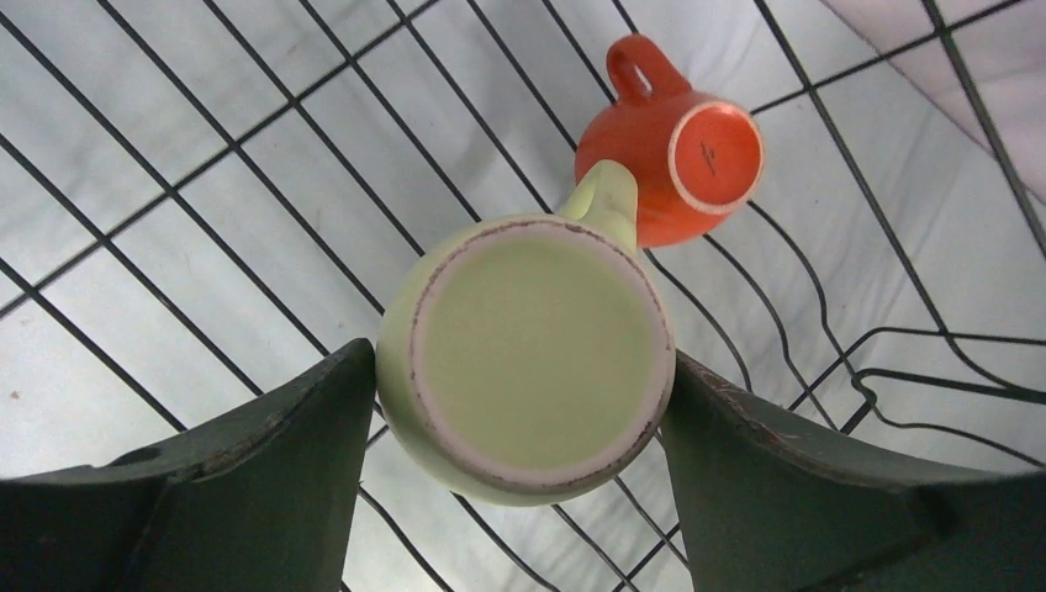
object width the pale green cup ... 6.4 centimetres
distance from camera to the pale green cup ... 10.9 centimetres
